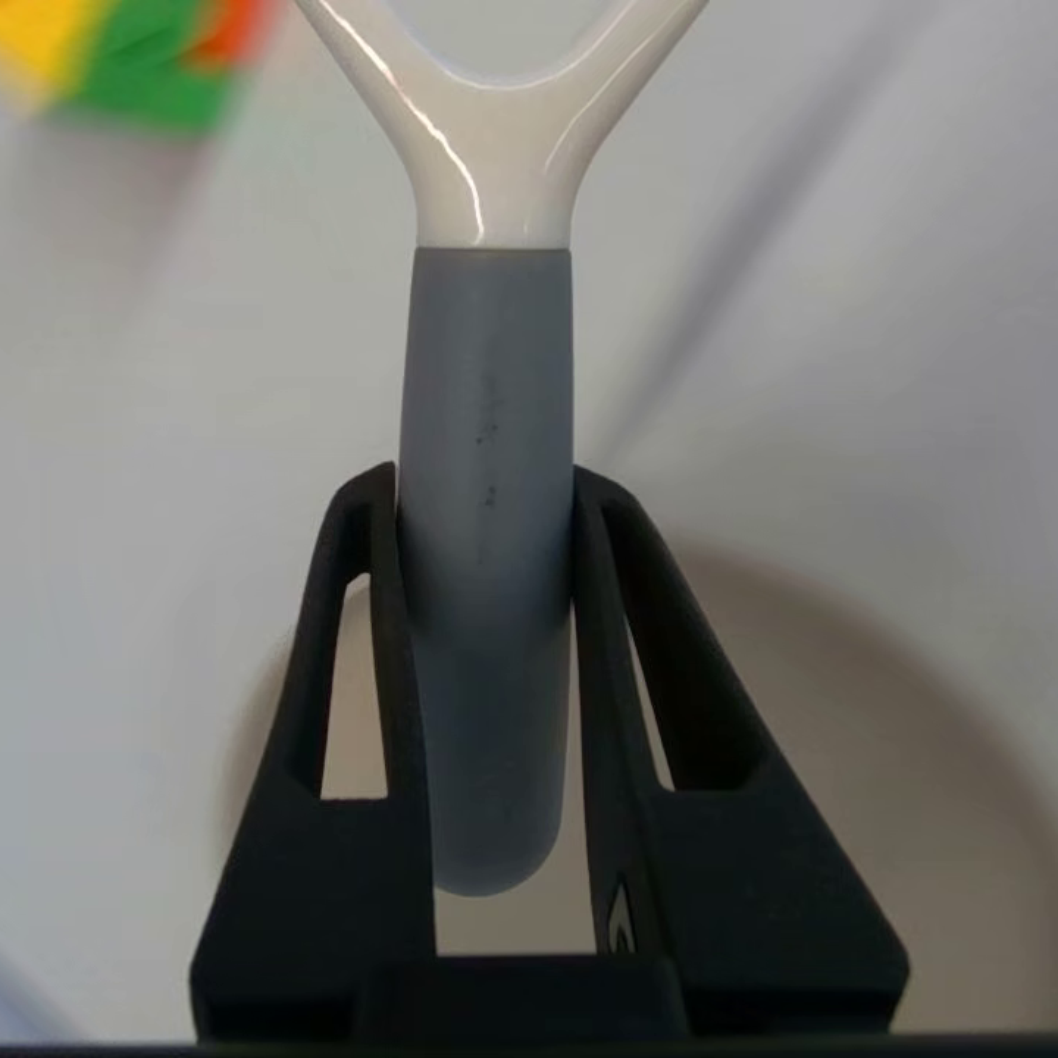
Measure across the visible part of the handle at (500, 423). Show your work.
Physical span ≈ 9.6 cm
Edge pixels: (500, 80), (500, 891)
Span in the image = 891 - 80 = 811 px
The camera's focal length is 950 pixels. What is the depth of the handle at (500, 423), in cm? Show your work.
Depth = focal length * physical span / span in the image = 950 * 9.6 / 811 = 11.2 cm
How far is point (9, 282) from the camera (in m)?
0.289
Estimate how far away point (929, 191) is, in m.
0.193
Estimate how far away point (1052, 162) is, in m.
0.184
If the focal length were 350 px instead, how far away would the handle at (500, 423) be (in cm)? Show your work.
Depth = focal length * physical span / span in the image = 350 * 9.6 / 811 = 4.1 cm
